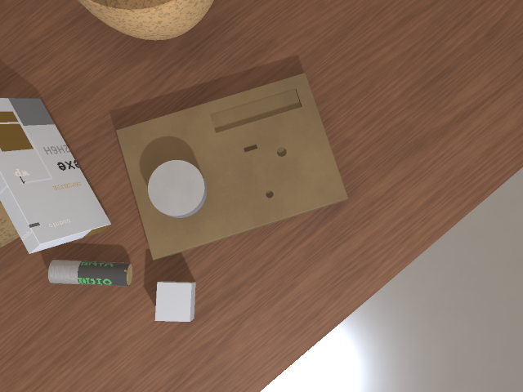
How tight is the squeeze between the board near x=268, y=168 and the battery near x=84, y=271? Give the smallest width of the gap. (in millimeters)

21

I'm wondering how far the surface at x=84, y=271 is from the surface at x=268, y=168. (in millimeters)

188

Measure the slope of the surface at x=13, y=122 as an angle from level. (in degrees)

58

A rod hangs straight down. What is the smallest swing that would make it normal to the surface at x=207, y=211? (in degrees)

0

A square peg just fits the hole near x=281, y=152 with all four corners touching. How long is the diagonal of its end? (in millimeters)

9

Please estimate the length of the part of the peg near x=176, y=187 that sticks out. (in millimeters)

20

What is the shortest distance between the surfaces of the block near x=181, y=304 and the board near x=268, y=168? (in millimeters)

20

